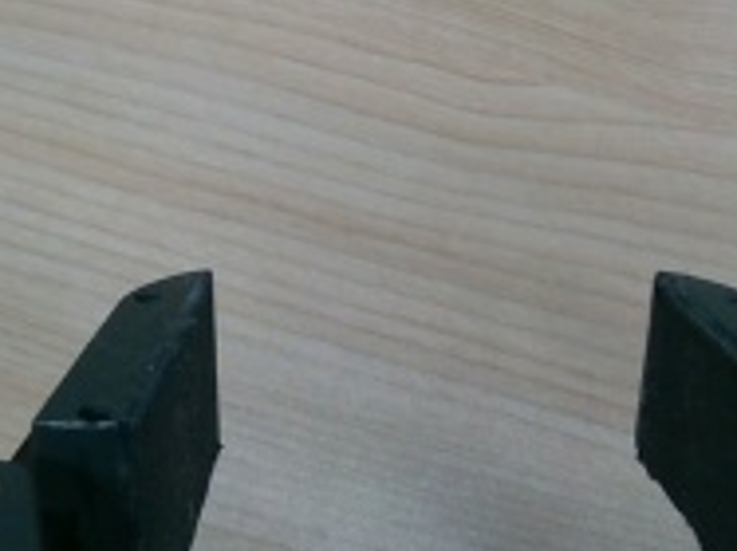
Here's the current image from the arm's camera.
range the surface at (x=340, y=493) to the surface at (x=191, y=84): 10 centimeters.
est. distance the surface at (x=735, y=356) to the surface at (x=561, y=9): 14 centimeters.
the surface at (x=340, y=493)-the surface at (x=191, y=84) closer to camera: The surface at (x=340, y=493).
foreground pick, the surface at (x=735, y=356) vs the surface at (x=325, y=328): The surface at (x=735, y=356).
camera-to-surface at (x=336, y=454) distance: 14 centimeters.
